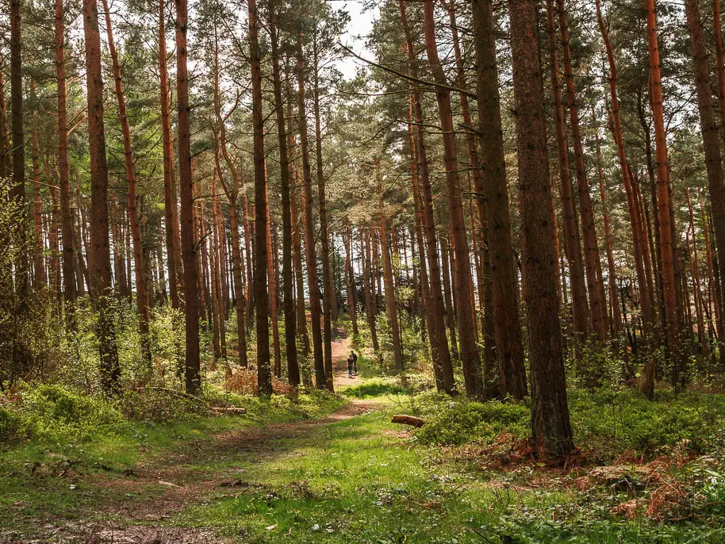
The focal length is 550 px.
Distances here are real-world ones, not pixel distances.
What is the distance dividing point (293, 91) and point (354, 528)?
1974cm

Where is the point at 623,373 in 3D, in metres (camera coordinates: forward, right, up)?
(16.76, 7.84, -3.05)

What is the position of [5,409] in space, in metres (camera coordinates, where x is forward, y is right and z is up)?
(8.81, -5.67, -2.19)

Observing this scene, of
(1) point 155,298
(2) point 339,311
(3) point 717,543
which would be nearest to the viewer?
(3) point 717,543

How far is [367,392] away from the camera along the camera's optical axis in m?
26.0

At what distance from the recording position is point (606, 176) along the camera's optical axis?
1243 inches

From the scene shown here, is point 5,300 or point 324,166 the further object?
point 324,166

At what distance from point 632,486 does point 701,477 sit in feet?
2.09

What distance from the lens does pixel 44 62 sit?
20062mm

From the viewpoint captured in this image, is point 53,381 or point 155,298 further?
point 155,298

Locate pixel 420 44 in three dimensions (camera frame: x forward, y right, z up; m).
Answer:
(18.24, 1.90, 7.55)

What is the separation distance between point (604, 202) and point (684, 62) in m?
11.1

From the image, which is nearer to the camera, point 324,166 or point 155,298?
point 324,166

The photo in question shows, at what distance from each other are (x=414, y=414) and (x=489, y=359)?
2.58 metres

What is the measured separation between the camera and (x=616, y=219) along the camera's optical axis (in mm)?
35779

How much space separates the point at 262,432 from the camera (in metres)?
13.6

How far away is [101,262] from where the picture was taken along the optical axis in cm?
1322

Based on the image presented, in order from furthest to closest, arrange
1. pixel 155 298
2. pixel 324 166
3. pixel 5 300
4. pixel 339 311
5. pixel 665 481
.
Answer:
pixel 339 311 > pixel 155 298 > pixel 324 166 > pixel 5 300 > pixel 665 481

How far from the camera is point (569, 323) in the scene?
20725 millimetres

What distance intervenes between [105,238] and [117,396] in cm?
385

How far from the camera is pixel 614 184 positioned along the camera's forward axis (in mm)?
29264

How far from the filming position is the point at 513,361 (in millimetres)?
11174

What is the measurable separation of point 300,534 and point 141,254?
1873cm
